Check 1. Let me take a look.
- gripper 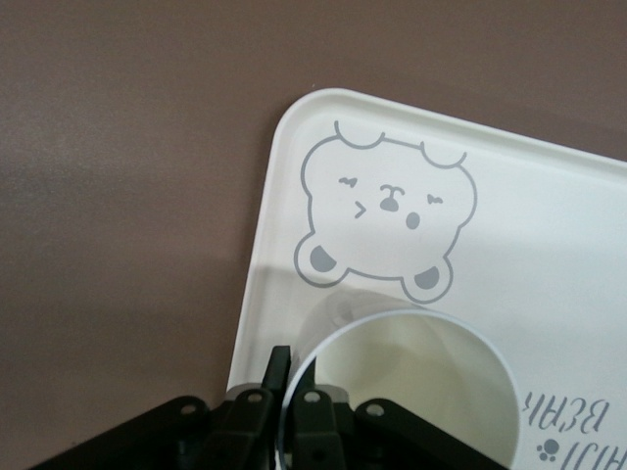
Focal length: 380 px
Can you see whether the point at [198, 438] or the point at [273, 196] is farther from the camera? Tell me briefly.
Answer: The point at [273, 196] lies farther out.
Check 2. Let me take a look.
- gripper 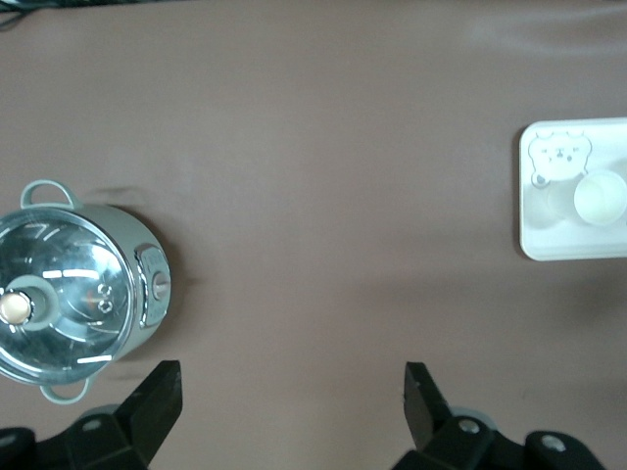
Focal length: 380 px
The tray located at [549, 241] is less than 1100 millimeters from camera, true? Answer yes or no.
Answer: yes
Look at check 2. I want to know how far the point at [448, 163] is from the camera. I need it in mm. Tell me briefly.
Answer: Depth: 618 millimeters.
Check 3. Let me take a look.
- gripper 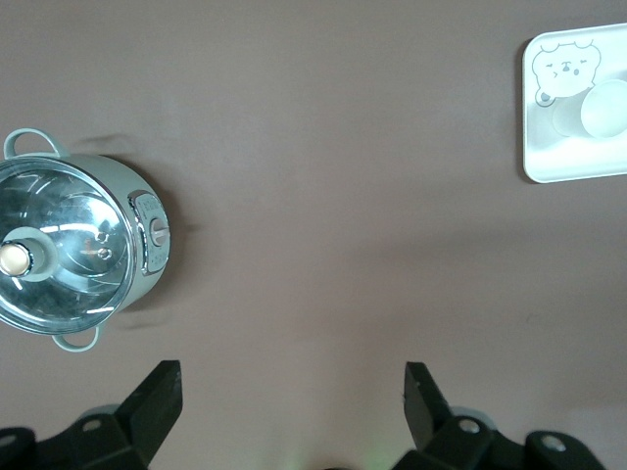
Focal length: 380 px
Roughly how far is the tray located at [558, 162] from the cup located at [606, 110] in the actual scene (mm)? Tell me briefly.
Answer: About 113 millimeters.
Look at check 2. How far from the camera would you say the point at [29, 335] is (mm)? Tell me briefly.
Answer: The depth is 542 millimeters.
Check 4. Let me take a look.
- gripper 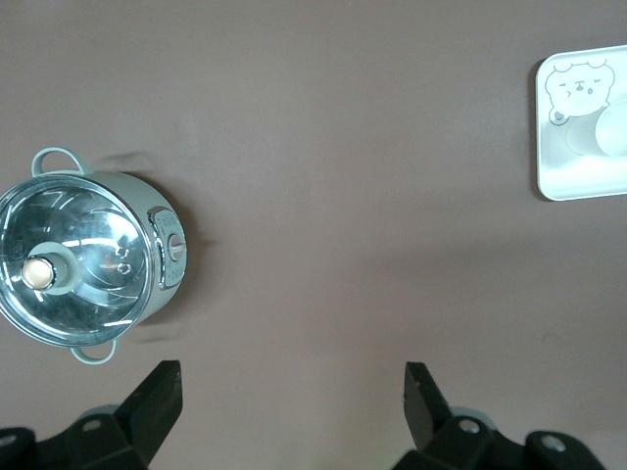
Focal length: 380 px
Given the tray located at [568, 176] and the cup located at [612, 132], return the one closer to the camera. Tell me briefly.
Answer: The nearer one is the cup.
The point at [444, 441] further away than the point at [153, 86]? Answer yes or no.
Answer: no
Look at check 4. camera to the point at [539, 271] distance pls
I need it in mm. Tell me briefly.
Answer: Close to 628 millimeters.
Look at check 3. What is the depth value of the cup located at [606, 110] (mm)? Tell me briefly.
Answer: Its depth is about 496 millimeters.
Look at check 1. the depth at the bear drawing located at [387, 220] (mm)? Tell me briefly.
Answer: 212 millimeters or so.
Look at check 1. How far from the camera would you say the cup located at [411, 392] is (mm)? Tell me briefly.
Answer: 196 millimeters from the camera.
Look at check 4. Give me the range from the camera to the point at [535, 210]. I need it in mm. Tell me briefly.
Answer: I'd say 613 millimeters.
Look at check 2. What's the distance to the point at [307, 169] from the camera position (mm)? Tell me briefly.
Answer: Its depth is about 621 millimeters.
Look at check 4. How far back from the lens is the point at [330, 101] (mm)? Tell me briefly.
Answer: Its depth is about 598 millimeters.
